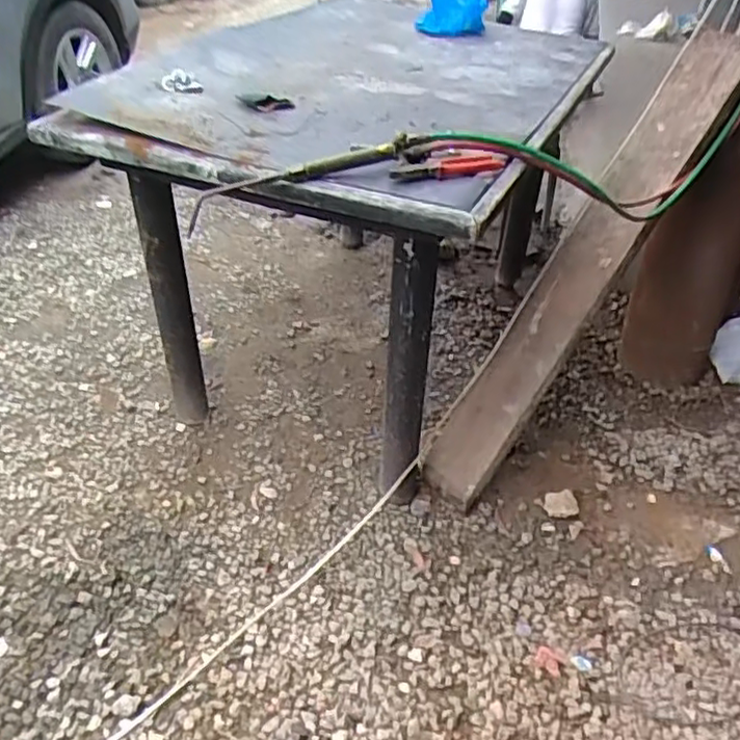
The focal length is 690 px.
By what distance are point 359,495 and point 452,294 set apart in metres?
0.897

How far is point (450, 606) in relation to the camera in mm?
1448

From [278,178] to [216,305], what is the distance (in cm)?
109.0

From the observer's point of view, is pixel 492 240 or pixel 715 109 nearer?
pixel 715 109

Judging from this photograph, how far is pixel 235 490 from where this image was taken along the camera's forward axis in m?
1.649

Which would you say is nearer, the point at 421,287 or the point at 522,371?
the point at 421,287

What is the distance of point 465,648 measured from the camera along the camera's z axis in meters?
1.377

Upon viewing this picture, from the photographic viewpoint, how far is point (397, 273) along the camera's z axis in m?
1.248

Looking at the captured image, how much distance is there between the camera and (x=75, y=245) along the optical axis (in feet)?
7.694

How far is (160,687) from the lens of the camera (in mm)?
1292

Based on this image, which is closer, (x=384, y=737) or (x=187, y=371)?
(x=384, y=737)

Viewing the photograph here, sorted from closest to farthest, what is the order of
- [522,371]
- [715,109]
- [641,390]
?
[522,371]
[715,109]
[641,390]

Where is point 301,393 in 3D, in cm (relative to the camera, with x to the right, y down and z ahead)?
(-18.7, 6.4, 190.6)

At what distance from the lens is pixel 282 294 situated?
7.288 feet

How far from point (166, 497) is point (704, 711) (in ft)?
3.925

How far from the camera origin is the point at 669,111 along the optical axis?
1.691 metres

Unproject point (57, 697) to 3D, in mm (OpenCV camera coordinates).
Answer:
(-571, 599, 1268)

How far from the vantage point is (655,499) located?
1.703 m

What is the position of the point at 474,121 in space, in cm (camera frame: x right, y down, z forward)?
(20.7, -49.4, 137.6)

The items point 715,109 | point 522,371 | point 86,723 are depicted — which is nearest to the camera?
point 86,723

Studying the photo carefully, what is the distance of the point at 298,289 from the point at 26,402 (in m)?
0.875

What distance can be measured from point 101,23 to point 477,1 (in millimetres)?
1417

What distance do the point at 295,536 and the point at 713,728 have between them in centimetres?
89.3
